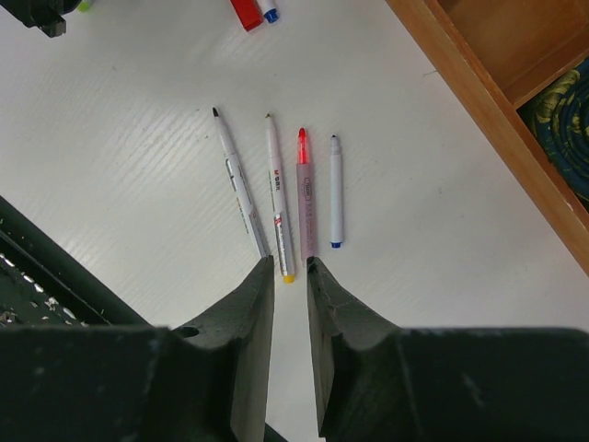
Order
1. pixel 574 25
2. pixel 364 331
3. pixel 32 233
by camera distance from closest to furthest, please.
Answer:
pixel 364 331 < pixel 574 25 < pixel 32 233

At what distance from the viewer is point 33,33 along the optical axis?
263 mm

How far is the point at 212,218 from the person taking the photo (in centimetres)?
28.5

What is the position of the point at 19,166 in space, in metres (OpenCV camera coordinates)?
(-0.225, -0.046, 0.291)

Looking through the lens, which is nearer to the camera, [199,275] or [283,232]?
[283,232]

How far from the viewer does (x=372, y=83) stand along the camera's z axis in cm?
24.9

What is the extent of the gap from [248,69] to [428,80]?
0.13m

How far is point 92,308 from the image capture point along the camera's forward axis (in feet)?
1.10

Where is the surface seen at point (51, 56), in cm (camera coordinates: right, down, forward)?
(-18.2, -12.4, 26.6)

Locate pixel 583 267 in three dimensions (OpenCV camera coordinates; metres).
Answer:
(0.215, 0.034, 0.265)

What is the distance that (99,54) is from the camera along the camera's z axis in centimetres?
26.2

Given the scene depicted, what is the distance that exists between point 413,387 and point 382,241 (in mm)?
251

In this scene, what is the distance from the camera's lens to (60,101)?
27.4cm

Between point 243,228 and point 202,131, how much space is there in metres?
0.08

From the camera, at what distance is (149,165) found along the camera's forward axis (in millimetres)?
280

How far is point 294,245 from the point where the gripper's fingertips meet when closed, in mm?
133

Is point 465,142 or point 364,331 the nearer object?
point 364,331

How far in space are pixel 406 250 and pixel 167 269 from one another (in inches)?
7.66

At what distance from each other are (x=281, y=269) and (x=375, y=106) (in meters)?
0.14

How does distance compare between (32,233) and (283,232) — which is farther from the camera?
(32,233)

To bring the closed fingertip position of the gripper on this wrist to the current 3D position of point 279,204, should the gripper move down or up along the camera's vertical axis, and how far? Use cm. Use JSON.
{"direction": "up", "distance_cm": 3.0}

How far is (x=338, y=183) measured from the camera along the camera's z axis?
0.865 ft

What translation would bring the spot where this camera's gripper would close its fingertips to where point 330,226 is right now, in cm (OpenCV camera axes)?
(2.9, -1.4, 12.4)

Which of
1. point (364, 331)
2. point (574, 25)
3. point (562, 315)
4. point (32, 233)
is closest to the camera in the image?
point (364, 331)

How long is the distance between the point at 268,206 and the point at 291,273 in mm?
56

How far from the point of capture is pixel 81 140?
28.0 cm

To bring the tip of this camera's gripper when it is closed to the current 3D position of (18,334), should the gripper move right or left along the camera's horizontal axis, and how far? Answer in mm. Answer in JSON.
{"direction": "left", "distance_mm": 25}
